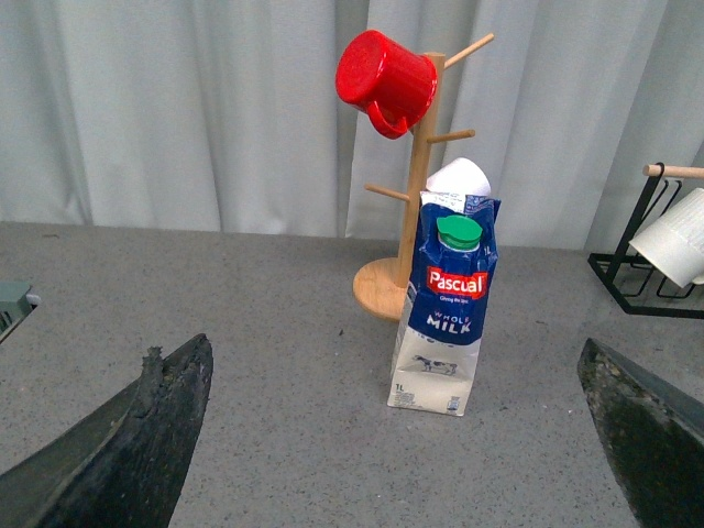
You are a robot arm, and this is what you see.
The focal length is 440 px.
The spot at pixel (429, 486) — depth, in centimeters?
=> About 36.3 cm from the camera.
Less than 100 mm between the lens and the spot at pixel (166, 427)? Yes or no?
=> yes
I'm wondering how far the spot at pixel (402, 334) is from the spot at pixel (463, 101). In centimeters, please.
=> 34.4 cm or so.
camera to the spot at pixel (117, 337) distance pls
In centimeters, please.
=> It's 48.8 cm away.
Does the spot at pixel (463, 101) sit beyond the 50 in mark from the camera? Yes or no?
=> no
